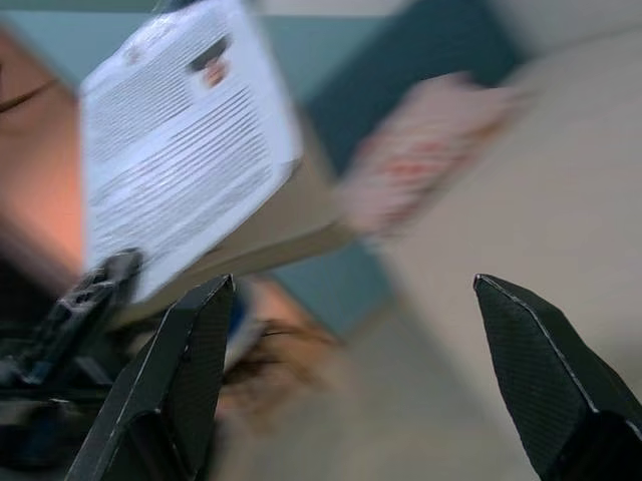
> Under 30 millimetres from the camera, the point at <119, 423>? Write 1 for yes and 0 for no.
0
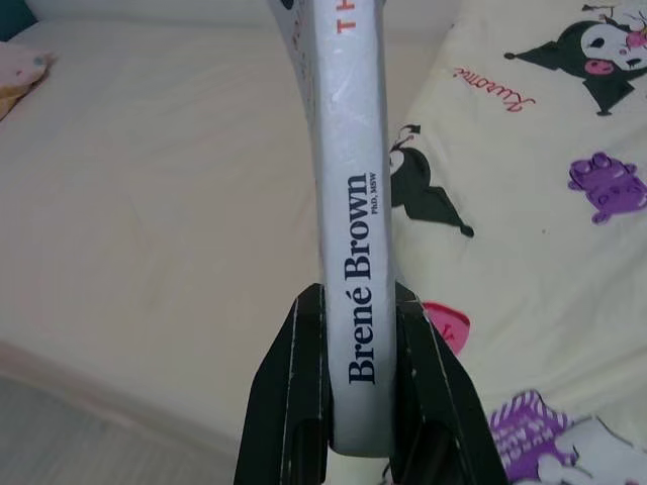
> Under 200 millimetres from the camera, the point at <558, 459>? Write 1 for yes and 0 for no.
0
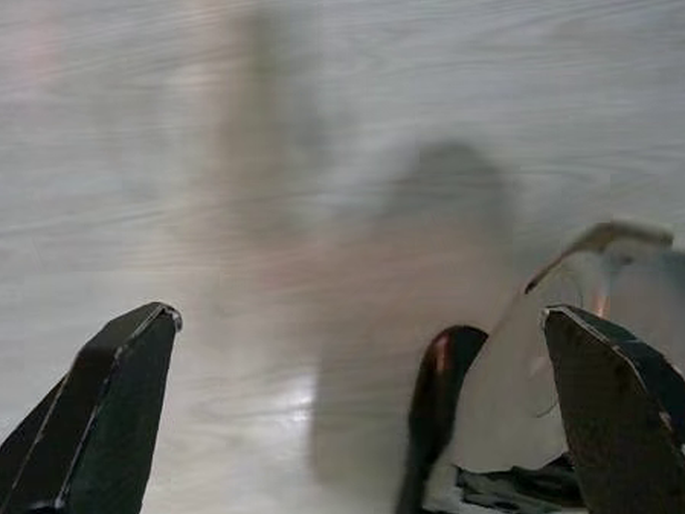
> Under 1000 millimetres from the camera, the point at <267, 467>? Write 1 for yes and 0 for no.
1
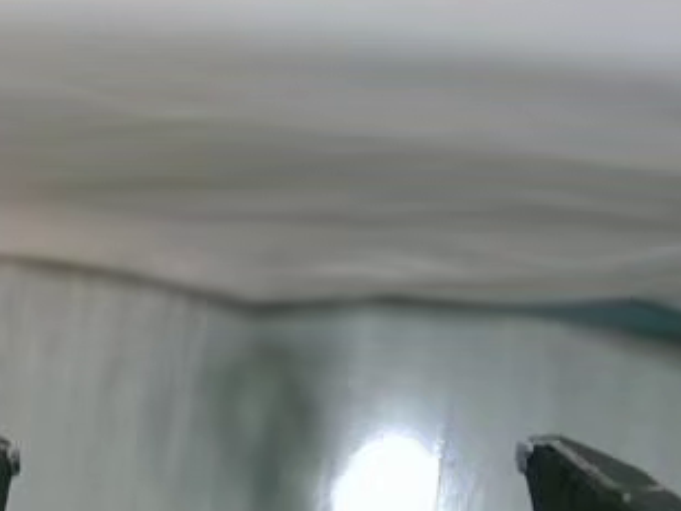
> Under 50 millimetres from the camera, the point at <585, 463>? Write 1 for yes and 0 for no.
0
